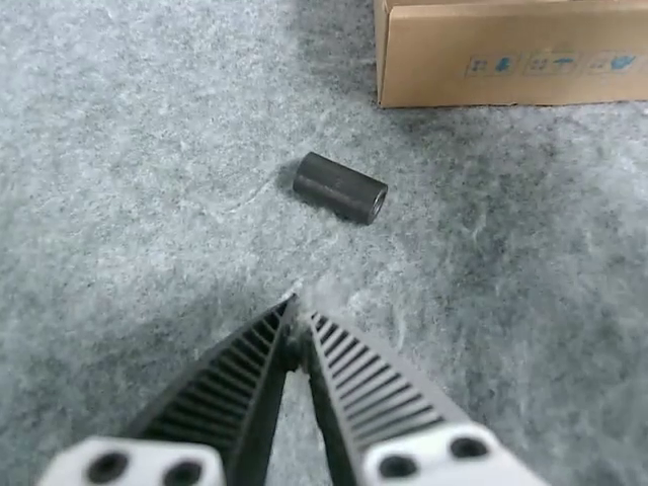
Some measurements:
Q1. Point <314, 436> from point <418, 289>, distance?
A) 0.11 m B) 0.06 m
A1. B

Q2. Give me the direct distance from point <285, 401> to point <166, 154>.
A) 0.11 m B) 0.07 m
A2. A

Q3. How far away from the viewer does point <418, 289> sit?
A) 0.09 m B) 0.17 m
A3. B

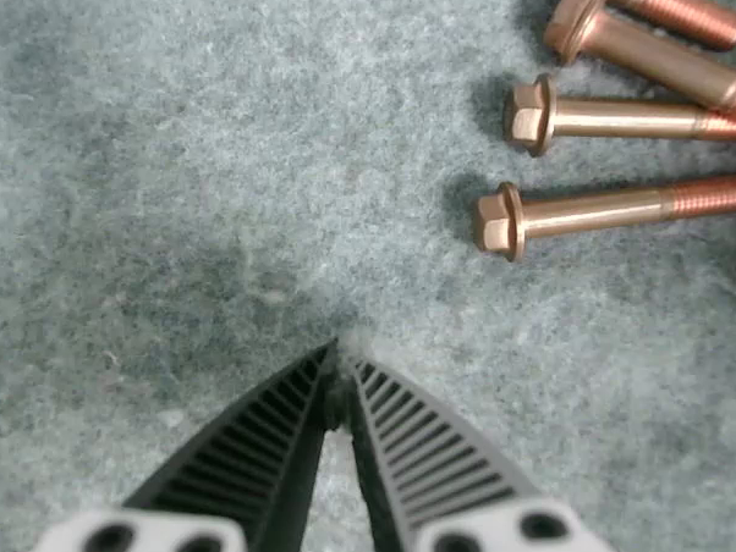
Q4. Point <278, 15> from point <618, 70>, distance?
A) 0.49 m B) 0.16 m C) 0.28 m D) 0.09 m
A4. D

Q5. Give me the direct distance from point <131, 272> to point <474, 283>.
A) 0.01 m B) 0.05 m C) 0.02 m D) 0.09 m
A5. D

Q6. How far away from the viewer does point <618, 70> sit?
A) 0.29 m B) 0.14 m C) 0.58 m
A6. B

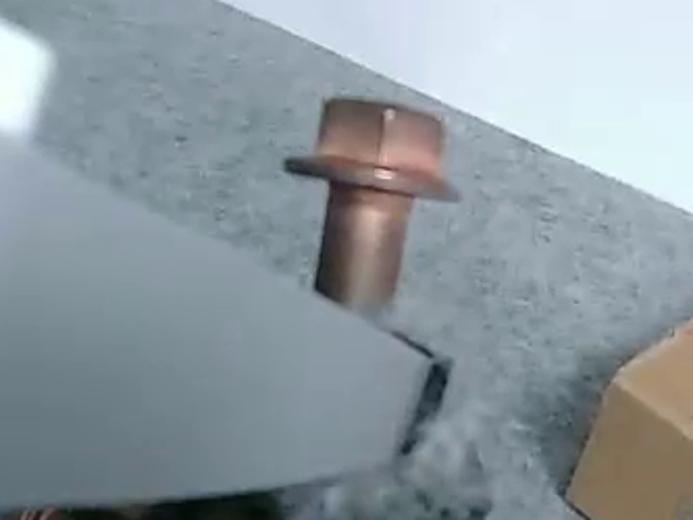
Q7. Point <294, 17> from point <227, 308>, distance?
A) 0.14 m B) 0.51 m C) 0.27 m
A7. B

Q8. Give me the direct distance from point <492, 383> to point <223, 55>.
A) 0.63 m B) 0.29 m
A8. B

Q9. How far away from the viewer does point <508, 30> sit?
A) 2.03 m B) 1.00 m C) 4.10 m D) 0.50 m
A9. D

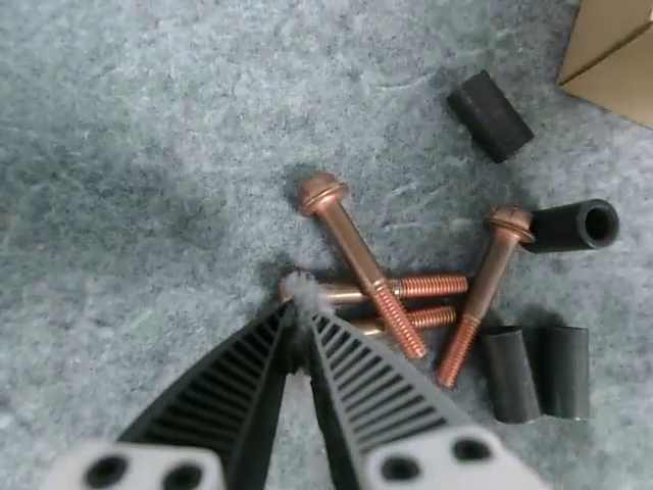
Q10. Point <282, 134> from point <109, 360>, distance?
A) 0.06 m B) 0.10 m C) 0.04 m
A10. B

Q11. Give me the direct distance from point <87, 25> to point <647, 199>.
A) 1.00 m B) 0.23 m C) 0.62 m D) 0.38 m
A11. B

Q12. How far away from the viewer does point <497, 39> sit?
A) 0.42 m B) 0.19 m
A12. B

